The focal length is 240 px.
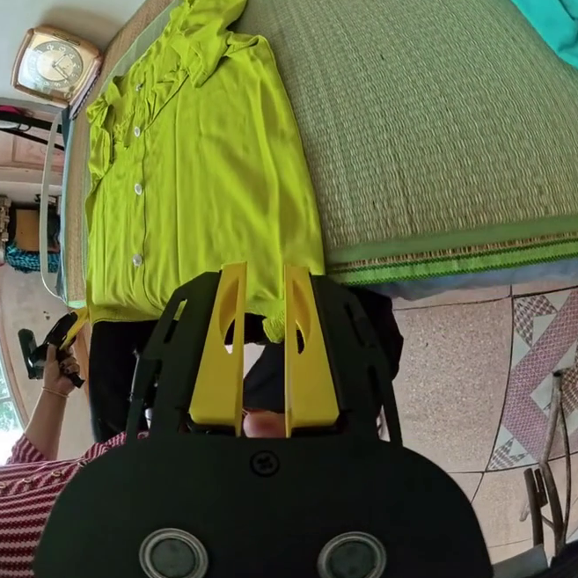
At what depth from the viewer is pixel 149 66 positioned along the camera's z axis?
1.112ft

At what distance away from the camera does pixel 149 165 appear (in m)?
0.35

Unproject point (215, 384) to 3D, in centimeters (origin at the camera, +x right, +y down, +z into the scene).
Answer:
(-2.1, 2.8, 6.7)

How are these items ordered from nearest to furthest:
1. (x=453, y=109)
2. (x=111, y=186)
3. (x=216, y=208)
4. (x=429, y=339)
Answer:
1. (x=453, y=109)
2. (x=216, y=208)
3. (x=111, y=186)
4. (x=429, y=339)

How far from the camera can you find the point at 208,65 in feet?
0.81

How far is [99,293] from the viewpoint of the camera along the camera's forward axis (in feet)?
1.57

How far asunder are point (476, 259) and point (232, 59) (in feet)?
1.22

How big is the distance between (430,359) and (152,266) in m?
0.76

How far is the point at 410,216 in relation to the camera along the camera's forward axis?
17.2 centimetres

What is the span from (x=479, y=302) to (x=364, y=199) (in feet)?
2.05

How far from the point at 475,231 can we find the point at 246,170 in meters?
0.22

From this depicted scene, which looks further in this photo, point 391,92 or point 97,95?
point 97,95

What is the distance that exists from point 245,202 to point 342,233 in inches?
4.27

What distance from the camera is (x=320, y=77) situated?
0.20 m

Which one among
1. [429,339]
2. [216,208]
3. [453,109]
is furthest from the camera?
[429,339]

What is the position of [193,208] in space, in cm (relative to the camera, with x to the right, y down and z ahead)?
(-12.1, -10.3, 28.9)

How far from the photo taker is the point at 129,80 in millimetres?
386

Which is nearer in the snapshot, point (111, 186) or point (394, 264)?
point (394, 264)

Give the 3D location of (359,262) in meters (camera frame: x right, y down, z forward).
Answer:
(0.058, -0.021, 0.196)

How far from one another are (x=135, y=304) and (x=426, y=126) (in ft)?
1.63

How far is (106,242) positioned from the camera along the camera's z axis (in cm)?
45.4

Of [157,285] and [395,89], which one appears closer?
[395,89]

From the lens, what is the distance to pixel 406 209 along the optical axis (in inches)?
6.82
